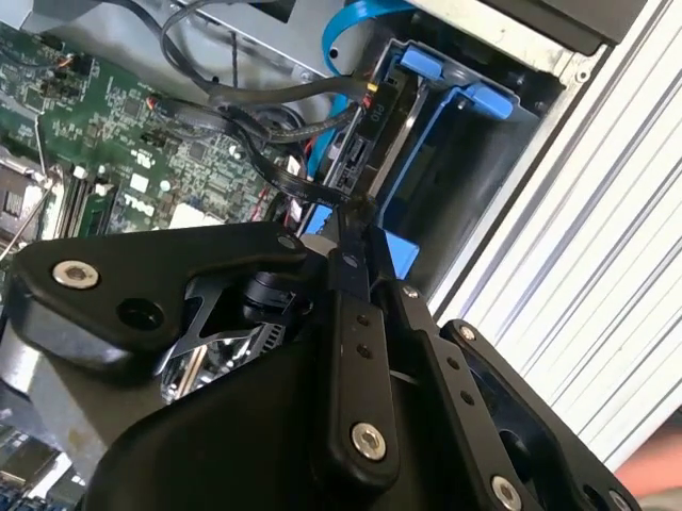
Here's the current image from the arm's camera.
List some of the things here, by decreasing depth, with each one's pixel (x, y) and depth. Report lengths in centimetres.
- green motherboard: [132, 174]; 33.8 cm
- blue flat cable: [321, 145]; 24.8 cm
- blue flat cable: [486, 100]; 16.5 cm

